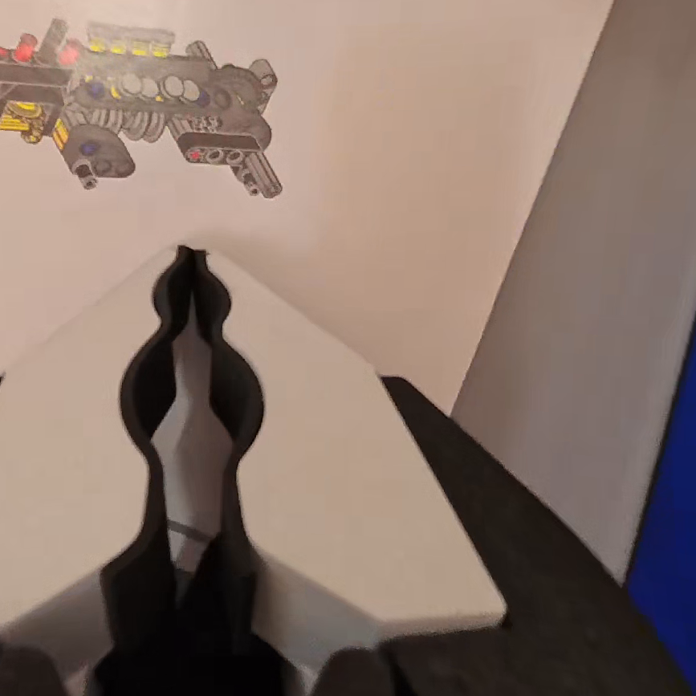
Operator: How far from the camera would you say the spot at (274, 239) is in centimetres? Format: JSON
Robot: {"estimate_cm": 15.7}
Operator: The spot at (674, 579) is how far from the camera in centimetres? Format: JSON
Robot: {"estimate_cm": 18.3}
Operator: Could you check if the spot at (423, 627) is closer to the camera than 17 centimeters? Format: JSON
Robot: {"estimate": true}
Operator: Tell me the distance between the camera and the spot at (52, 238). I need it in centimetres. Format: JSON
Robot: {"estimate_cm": 13.6}
